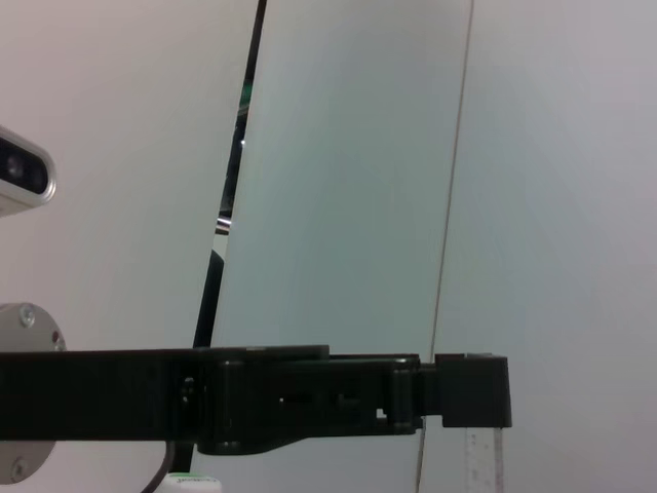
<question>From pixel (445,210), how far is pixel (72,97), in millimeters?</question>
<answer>450 mm</answer>
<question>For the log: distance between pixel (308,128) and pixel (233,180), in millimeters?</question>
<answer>155 mm</answer>
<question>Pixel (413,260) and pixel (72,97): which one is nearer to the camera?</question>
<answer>pixel (413,260)</answer>
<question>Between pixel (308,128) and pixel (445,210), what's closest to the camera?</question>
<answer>pixel (445,210)</answer>
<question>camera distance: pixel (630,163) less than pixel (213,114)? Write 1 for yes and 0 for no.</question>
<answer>1</answer>
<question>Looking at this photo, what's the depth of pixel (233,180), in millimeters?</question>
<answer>848 mm</answer>
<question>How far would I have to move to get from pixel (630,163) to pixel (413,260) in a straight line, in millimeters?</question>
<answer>204 mm</answer>
